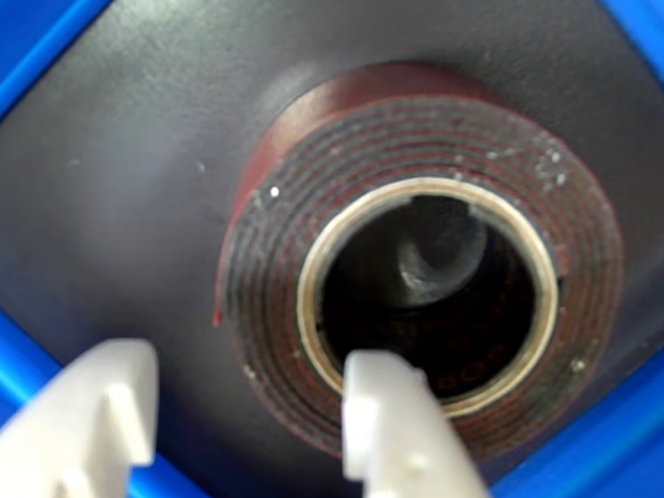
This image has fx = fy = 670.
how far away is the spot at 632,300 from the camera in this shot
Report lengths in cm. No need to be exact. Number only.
16
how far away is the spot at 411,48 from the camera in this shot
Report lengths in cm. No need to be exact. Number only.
13
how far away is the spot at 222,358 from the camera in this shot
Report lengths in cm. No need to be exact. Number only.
16
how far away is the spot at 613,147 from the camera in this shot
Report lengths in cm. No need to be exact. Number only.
14
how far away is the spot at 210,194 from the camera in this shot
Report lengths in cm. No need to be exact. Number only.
14
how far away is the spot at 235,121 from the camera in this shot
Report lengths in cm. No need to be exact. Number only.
14
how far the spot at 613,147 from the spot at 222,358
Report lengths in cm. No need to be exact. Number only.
11
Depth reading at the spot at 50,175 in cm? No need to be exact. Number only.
14
